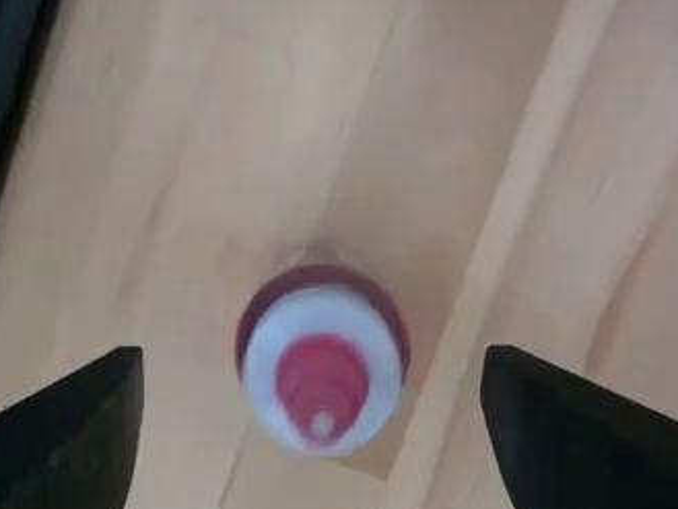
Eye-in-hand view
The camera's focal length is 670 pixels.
Depth estimate for the red-capped bottle near [320, 361], please. Measure in cm. Reply in plain English.
I'd say 11.1 centimeters.
